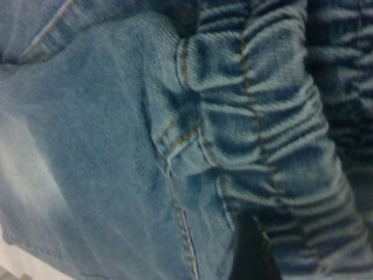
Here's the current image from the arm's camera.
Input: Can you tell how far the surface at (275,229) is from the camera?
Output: 0.113 m
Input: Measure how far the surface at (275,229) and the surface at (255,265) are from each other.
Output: 0.024 m
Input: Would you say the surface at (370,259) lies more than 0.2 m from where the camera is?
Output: nope
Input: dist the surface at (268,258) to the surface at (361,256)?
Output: 0.041 m
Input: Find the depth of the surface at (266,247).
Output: 0.099 m
